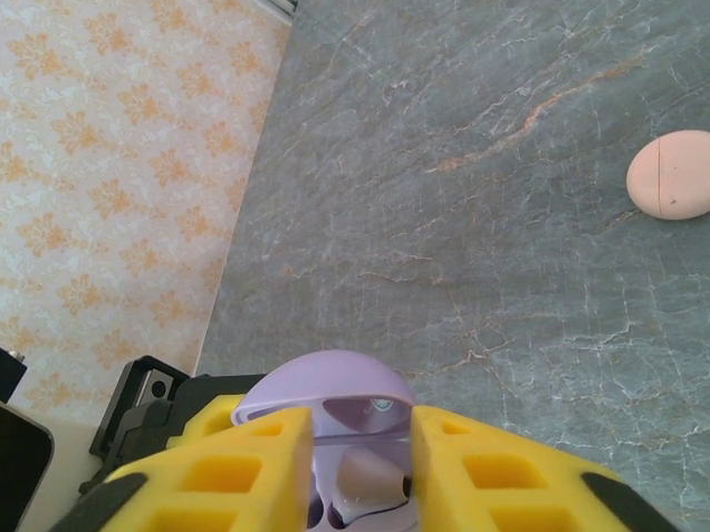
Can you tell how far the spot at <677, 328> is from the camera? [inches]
That's 9 inches.

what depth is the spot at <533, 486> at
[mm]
Roughly 67 millimetres from the viewpoint.

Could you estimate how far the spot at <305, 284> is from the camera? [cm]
Maybe 49 centimetres.

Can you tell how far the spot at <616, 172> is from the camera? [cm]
Its depth is about 27 centimetres.

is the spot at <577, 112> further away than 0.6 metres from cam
No

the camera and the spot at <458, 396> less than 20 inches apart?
Yes

